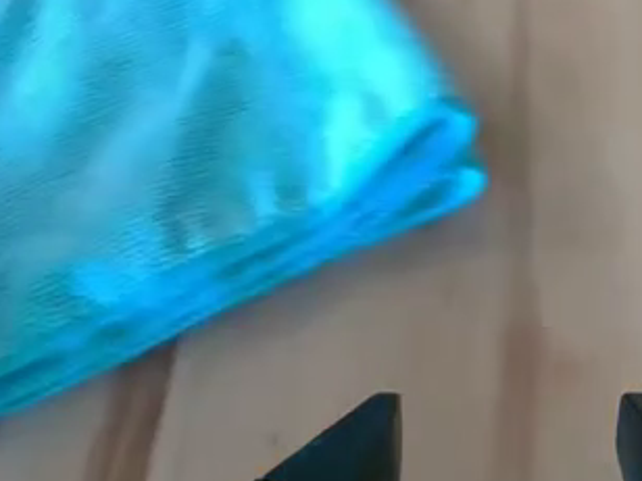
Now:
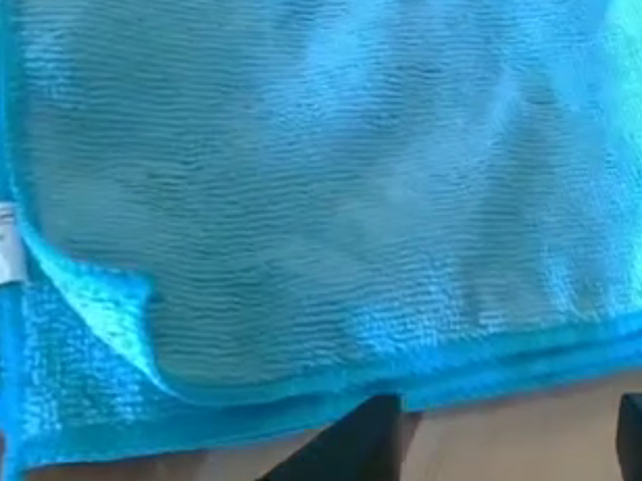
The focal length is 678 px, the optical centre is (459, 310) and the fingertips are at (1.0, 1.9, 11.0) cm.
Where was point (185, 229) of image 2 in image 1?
out of view
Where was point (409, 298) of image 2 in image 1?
[118, 248]
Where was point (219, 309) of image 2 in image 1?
out of view
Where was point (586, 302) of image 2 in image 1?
[292, 202]
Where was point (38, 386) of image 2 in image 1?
out of view
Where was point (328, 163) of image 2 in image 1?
[45, 168]
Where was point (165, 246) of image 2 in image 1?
out of view
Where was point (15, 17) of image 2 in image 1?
out of view
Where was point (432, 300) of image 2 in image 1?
[138, 243]
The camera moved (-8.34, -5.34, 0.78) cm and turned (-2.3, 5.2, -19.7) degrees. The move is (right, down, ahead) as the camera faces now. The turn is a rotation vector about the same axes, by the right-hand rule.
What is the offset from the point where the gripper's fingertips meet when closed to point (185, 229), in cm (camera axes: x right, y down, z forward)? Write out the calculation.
In image 1: out of view, so can't triangulate
Depth by eye: about 16.0 cm
Right of the camera = (x - centre x) * depth / focal length = (185 - 459) * 16.0 / 678 = -6.5 cm
Down from the camera = (y - centre y) * depth / focal length = (229 - 310) * 16.0 / 678 = -1.9 cm
From the fingertips = (right, down, depth) - fingertips = (-6.5, -1.9, 16.0) - (1.0, 1.9, 11.0) = (-7.5, -3.8, 5.0) cm
Between the fingers? no
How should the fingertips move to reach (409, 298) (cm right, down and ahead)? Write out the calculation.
In image 1: (118, 248)
Lens distortion: small
Corrected for the turn = (118, 248) rotated by (2.3, -5.2, 19.7) degrees = (84, 88)
Disparity in x = 84 - 409 = -325 px
Pixels from centre = 84 - 459 = -375 px
Depth = (focal length * move right - pixels from centre * move ahead) / disparity = (678 * (-8.34) - (-375) * 0.78) / (-325) = (-5654.52 - (-292.5)) / (-325) = -5362.02 / (-325) = 16.5 cm
Right of the camera = (x - centre x) * depth / focal length = (409 - 459) * 16.5 / 678 = -1.2 cm
Down from the camera = (y - centre y) * depth / focal length = (298 - 310) * 16.5 / 678 = -0.3 cm
From the fingertips = (right, down, depth) - fingertips = (-1.2, -0.3, 16.5) - (1.0, 1.9, 11.0) = (-2.2, -2.2, 5.5) cm
Between the fingers? no
